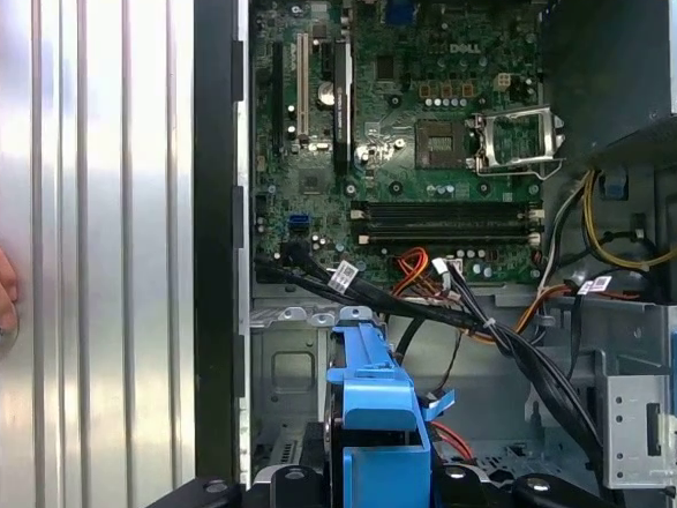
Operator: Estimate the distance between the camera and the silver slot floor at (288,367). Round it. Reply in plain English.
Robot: The silver slot floor at (288,367) sits about 16 inches away.
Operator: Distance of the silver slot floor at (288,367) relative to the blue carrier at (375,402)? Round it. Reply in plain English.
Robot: Looks like 11 inches.
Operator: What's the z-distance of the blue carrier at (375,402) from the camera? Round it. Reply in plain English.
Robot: I'd estimate 5 inches.
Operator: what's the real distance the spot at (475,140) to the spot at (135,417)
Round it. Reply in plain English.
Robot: About 15 inches, straight-line.
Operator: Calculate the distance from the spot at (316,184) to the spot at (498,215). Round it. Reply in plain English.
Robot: Around 6 inches.
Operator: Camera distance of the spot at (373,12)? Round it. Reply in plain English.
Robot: Roughly 16 inches from the viewpoint.
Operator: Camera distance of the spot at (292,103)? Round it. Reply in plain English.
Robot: Roughly 15 inches from the viewpoint.
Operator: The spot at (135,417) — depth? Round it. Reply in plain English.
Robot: Somewhere near 16 inches.
